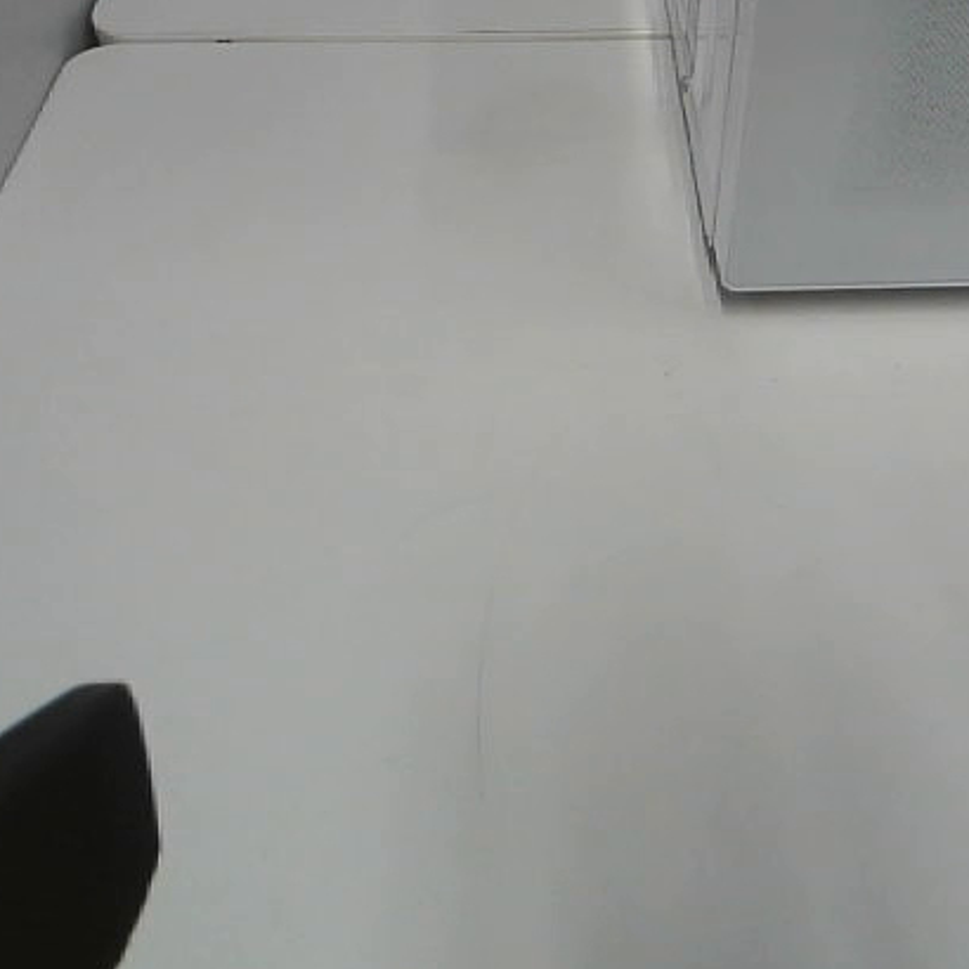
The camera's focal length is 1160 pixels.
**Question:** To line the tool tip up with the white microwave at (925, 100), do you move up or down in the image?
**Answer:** Up

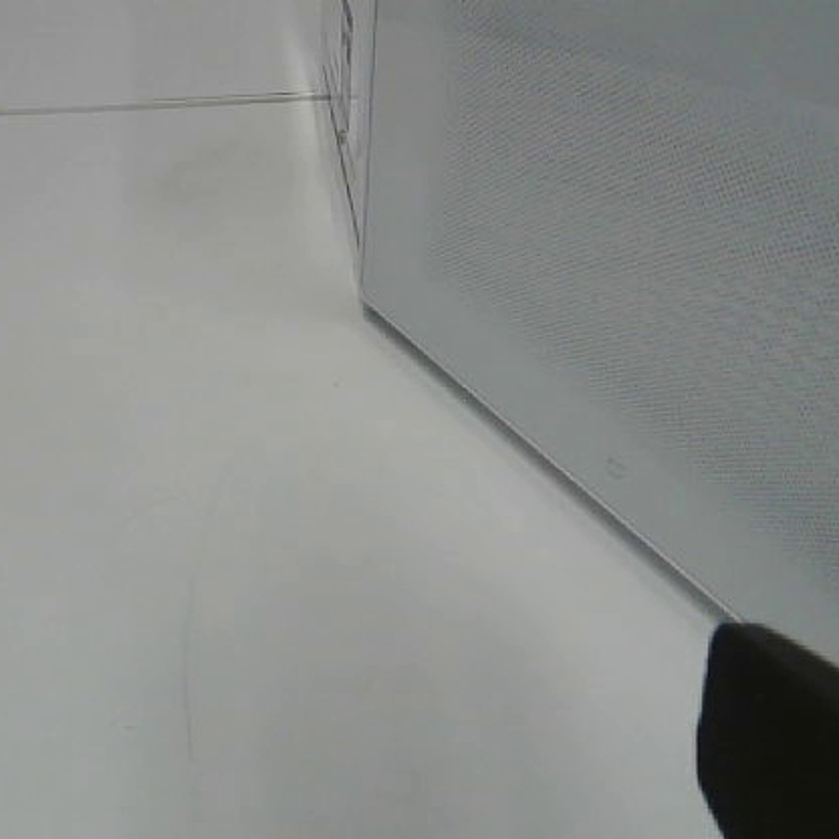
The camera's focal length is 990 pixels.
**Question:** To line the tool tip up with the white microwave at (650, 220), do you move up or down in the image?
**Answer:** Up

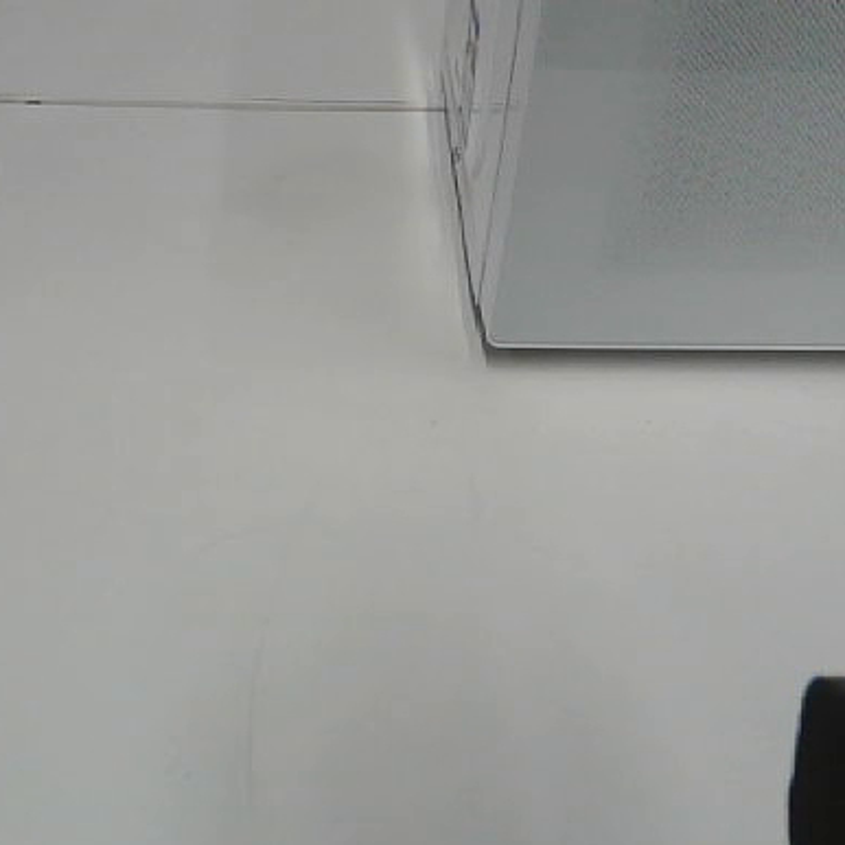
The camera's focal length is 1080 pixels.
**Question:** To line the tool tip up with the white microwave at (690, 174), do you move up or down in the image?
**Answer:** Up

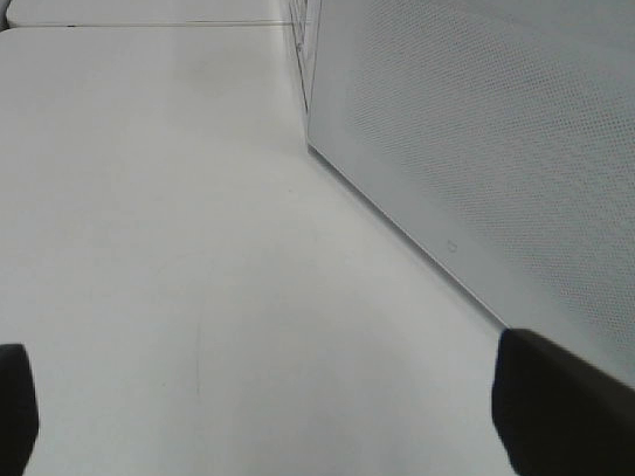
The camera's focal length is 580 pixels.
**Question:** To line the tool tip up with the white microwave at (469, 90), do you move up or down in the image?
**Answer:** Up

